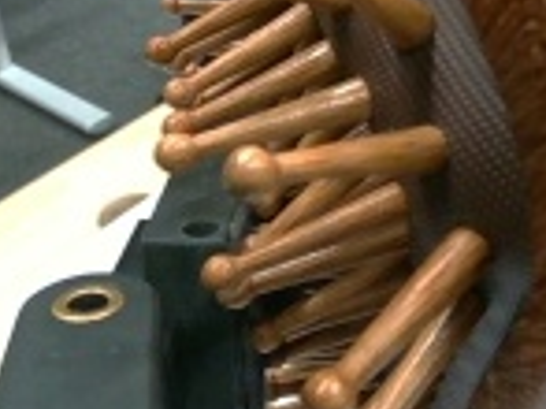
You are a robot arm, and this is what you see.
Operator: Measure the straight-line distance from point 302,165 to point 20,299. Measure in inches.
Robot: 17.1 inches
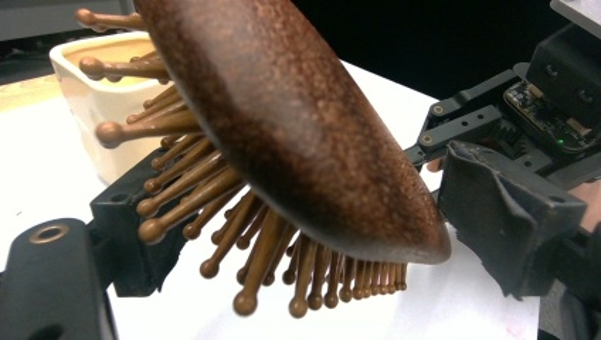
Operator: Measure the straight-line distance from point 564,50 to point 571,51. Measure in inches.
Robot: 0.1 inches
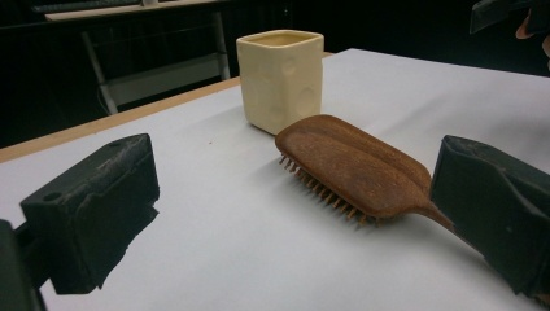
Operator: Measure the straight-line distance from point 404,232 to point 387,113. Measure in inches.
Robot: 8.7 inches
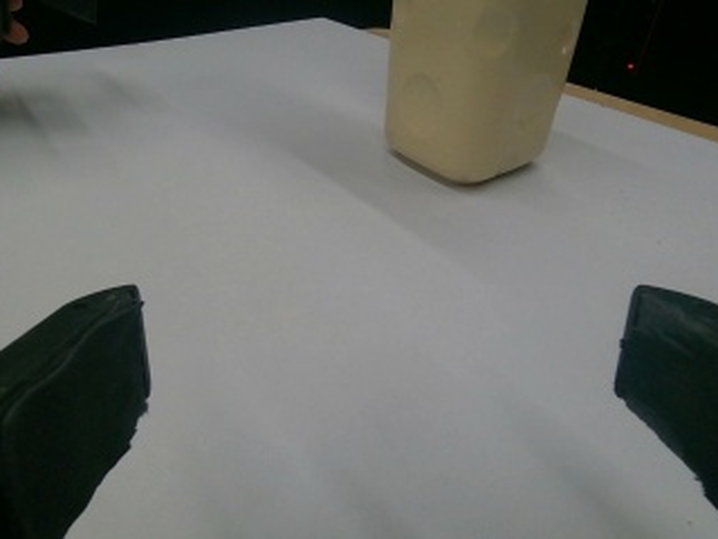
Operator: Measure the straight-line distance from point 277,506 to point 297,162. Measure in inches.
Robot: 8.6 inches
